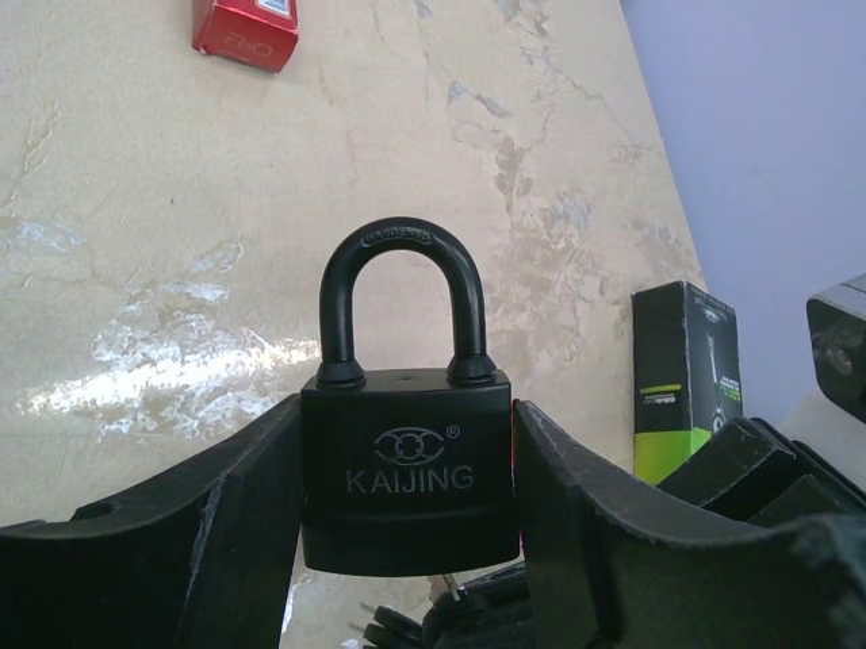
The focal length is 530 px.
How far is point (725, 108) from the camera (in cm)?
62.2
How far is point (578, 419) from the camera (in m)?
0.431
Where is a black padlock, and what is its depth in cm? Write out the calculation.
Pixel: (406, 473)
Opposite edges: (393, 218), (413, 574)
Apparent size = sqrt((413 - 393)^2 + (574 - 218)^2) = 357 px
Physical size: about 8.7 cm
Distance from the camera = focal length * physical size / apparent size = 530 * 8.7 / 357 = 12.9 cm
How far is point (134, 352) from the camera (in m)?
0.249
